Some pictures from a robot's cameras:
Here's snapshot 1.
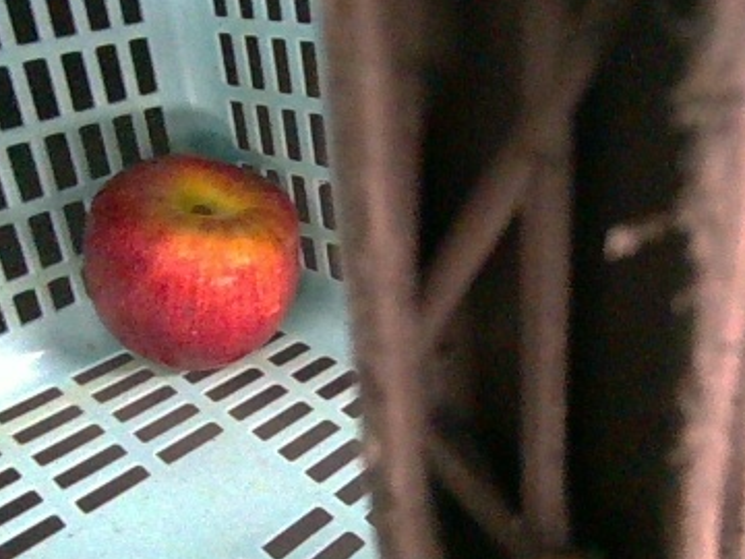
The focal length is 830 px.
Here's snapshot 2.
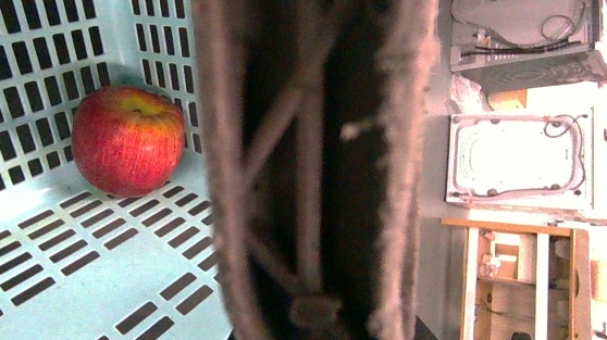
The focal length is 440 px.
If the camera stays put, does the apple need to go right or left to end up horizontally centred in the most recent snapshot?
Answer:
Right
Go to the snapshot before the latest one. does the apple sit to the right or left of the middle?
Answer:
Left
